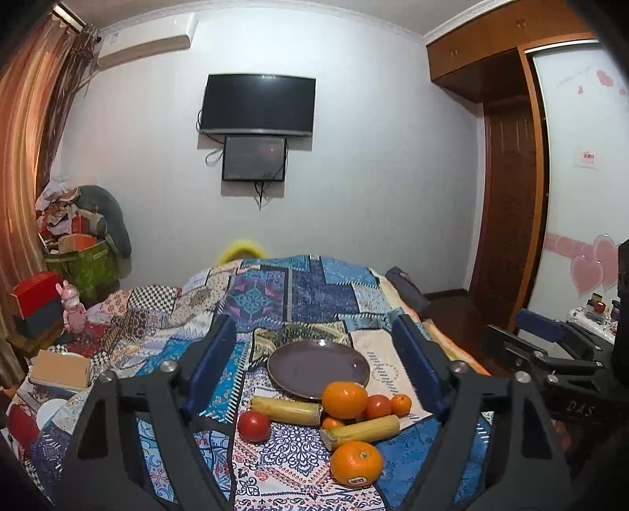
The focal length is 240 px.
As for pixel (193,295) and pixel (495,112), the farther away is pixel (495,112).
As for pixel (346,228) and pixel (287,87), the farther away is pixel (346,228).
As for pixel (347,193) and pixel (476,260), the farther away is pixel (476,260).
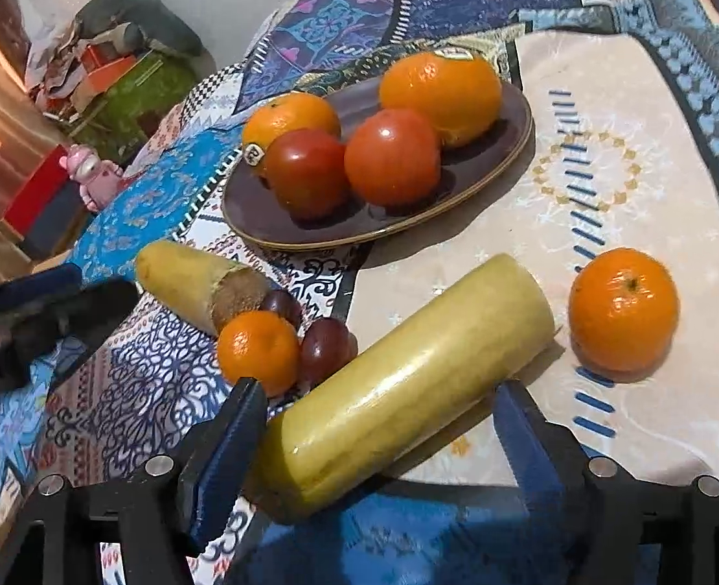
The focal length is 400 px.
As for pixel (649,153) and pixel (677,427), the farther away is pixel (649,153).
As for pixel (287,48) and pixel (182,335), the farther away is pixel (287,48).
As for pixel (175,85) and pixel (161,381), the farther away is pixel (175,85).
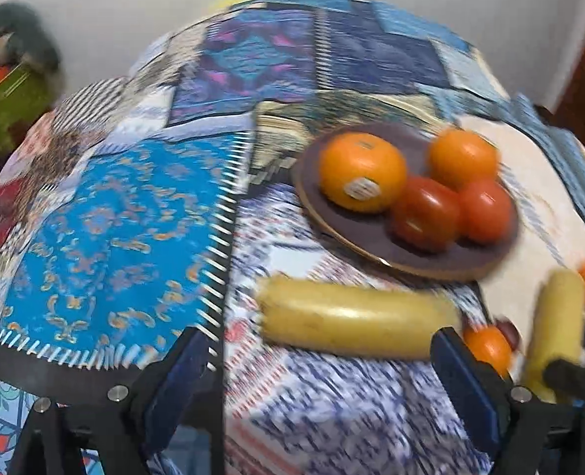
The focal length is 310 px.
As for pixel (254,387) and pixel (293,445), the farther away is pixel (254,387).
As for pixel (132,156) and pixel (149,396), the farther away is pixel (132,156).
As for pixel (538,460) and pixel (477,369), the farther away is pixel (477,369).
